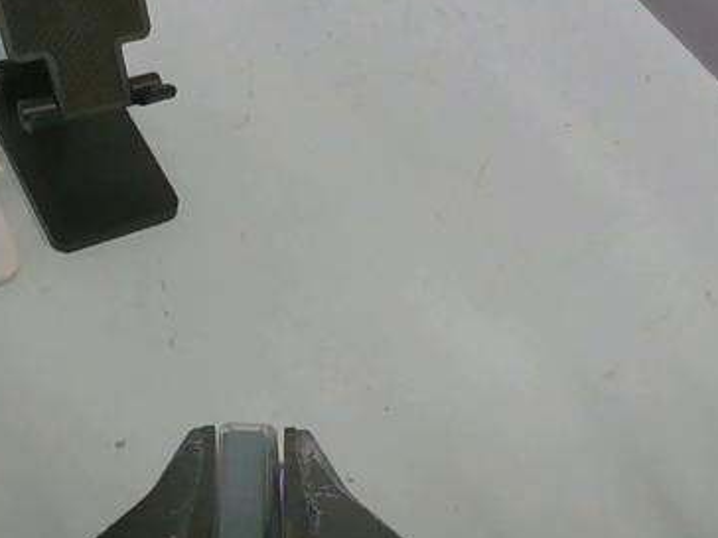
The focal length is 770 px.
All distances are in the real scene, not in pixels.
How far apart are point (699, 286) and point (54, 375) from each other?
1.251 ft

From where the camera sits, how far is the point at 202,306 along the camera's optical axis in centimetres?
37.9

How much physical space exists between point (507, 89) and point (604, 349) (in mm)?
193

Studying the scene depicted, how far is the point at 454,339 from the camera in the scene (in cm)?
41.7

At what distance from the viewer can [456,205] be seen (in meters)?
0.469

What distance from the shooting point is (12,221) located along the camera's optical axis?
36.9cm

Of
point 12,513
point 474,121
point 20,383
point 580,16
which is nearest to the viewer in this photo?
point 12,513

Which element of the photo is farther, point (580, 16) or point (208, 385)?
point (580, 16)

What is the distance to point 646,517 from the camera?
15.57 inches

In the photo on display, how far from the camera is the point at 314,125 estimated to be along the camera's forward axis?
0.468 metres

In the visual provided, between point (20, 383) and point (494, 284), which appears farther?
point (494, 284)

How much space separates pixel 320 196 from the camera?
1.445ft

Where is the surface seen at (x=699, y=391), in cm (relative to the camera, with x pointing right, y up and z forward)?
(18.9, -6.9, 45.1)

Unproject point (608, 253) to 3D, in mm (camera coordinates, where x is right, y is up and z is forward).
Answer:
(148, 8, 487)

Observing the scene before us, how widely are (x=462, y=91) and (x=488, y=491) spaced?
26.8 cm

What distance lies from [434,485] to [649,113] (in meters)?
0.337

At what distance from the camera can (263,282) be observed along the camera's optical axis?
0.398 metres

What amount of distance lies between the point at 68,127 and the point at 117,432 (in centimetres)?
17.1

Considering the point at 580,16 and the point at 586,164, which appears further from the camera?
the point at 580,16

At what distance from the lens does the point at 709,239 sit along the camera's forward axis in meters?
0.522

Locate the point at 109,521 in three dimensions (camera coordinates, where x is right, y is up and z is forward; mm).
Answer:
(-105, -107, 309)

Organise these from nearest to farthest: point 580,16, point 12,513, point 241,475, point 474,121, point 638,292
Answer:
point 241,475 < point 12,513 < point 638,292 < point 474,121 < point 580,16

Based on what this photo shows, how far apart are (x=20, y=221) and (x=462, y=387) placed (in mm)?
239
